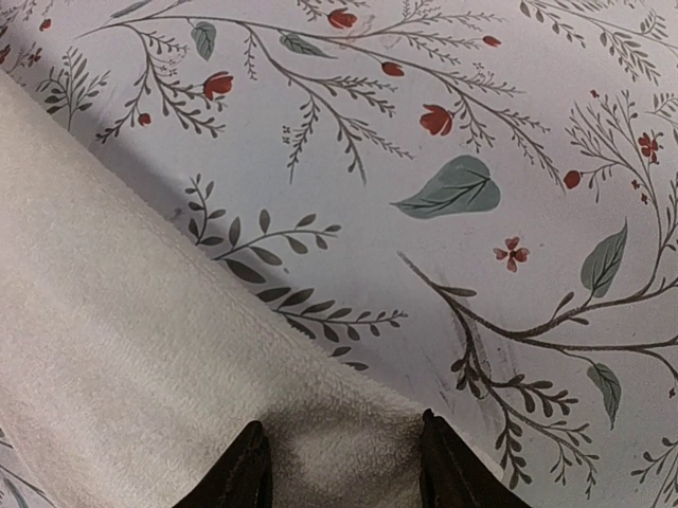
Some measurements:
The lateral move that lines the hand up with the cream terry towel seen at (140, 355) is 6.2 centimeters left.
Ignoring sideways offset, the cream terry towel is ahead of the fingertips along the approach axis by 1.1 centimeters.
To point straight at the cream terry towel, the robot's hand shifts in its camera picture up.
